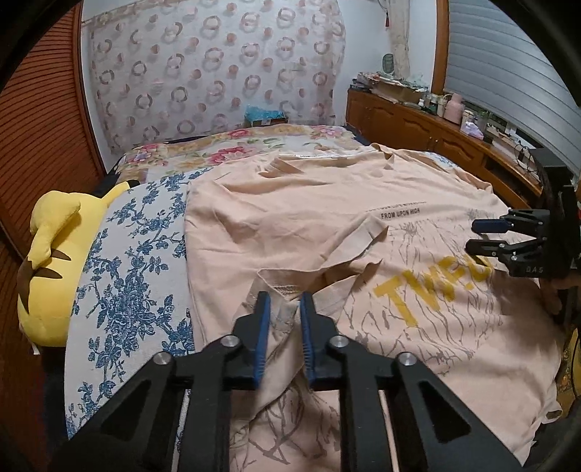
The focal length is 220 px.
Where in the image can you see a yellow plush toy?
[47,261]

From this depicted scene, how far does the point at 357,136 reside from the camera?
1.26 meters

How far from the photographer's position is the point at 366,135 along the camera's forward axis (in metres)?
1.75

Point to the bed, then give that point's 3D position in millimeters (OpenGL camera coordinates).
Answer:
(120, 261), at (-158, -17, -173)

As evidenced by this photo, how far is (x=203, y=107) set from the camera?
1515mm

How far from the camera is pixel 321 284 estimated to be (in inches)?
6.01

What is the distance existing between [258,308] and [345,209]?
6.44 inches

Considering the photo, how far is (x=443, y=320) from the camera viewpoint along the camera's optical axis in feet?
0.45

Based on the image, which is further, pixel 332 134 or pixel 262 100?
pixel 262 100

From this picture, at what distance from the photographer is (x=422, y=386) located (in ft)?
0.17

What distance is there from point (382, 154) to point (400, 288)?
0.881ft

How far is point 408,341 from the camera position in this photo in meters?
0.13

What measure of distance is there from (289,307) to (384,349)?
0.07m

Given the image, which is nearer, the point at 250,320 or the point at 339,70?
the point at 250,320

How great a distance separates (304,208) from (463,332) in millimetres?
191

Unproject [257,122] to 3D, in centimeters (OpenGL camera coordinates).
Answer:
(-22.5, 97.3, -160.4)

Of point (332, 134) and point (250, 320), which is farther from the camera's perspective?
point (332, 134)

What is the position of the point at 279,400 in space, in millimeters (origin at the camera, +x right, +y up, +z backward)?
(-3, -85, -101)

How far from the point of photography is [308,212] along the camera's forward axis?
218mm
